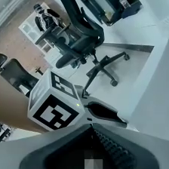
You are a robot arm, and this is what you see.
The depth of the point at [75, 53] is 99.3 cm.
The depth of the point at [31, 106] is 17.4 cm.
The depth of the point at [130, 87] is 87.5 cm.
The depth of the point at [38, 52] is 307.9 cm.
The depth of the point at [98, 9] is 193.3 cm.
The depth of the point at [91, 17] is 205.8 cm.
